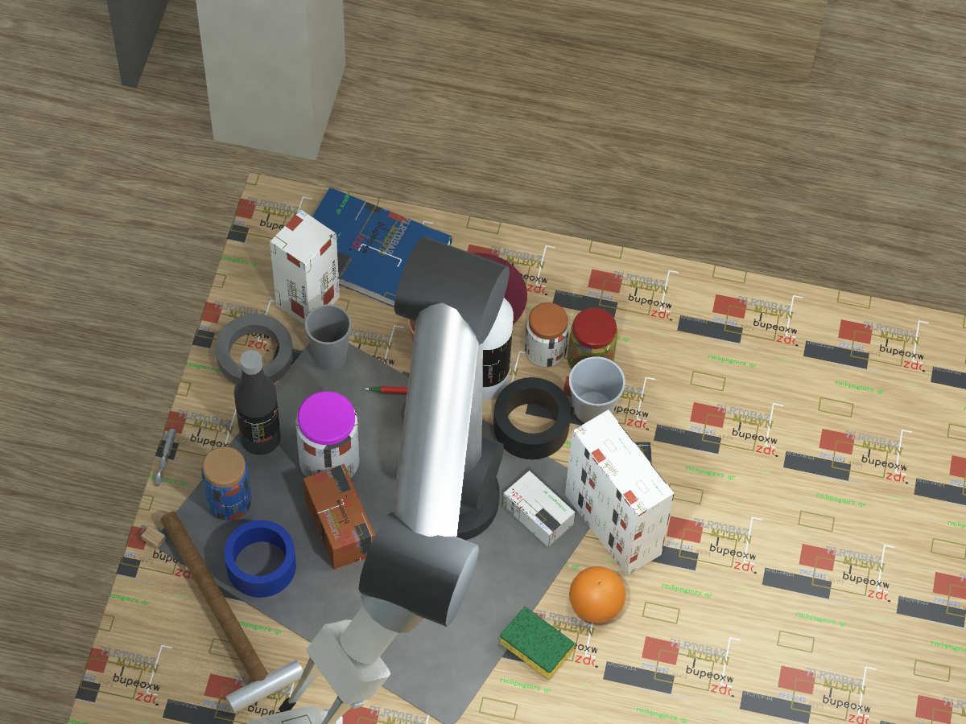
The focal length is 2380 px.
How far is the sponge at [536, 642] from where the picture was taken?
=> Approximately 3.33m.
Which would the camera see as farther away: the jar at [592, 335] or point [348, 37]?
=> Point [348, 37].
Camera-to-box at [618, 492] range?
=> Approximately 3.26m.
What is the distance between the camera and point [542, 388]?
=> Approximately 3.51m.
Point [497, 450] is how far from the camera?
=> Approximately 3.34m.
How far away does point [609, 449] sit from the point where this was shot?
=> Approximately 3.29m.
